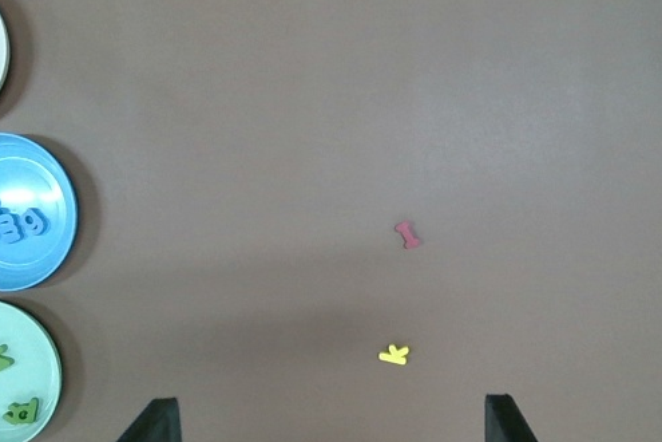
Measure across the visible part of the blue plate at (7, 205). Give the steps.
Physical size ≈ 19.6 cm
Edges: (7, 134), (7, 289)
Apparent size = 289 − 134 = 155 px
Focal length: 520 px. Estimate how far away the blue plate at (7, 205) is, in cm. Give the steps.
Distance from the camera = focal length × physical size / apparent size = 520 × 19.6 / 155 = 65.8 cm
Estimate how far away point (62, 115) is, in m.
0.649
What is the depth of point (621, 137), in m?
0.588
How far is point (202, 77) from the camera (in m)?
0.629
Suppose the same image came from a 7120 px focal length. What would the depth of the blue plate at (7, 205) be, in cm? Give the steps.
Distance from the camera = focal length × physical size / apparent size = 7120 × 19.6 / 155 = 900.3 cm
